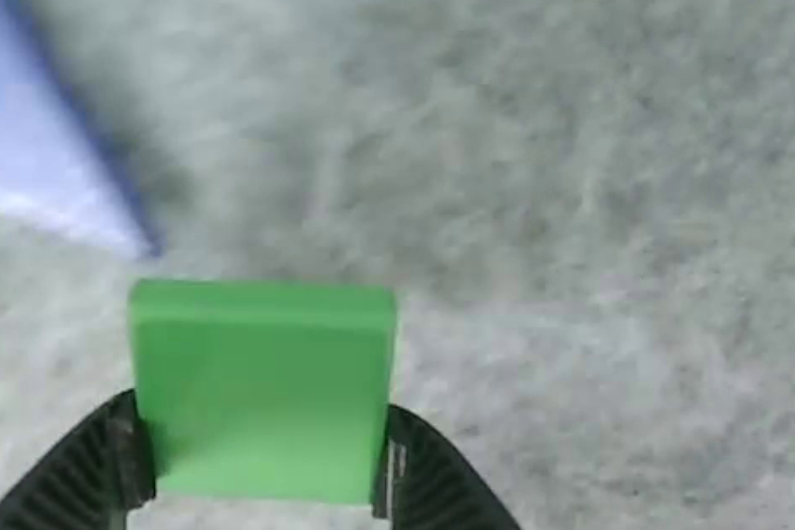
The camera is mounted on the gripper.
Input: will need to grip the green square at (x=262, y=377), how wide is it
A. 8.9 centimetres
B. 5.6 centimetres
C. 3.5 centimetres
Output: C
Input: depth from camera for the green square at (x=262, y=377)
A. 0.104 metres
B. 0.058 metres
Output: A
